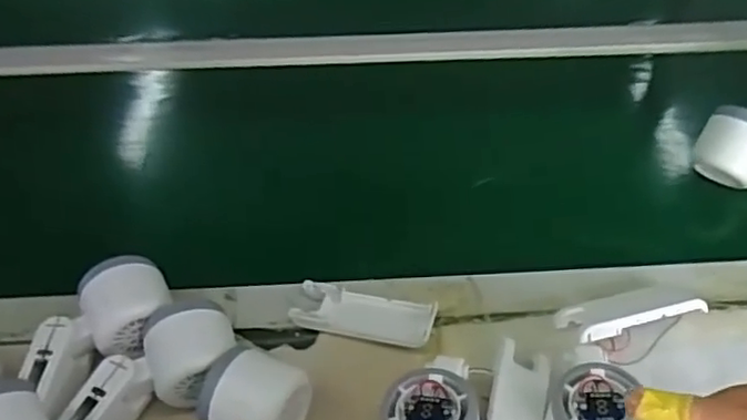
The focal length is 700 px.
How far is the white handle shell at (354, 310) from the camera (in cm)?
52.8
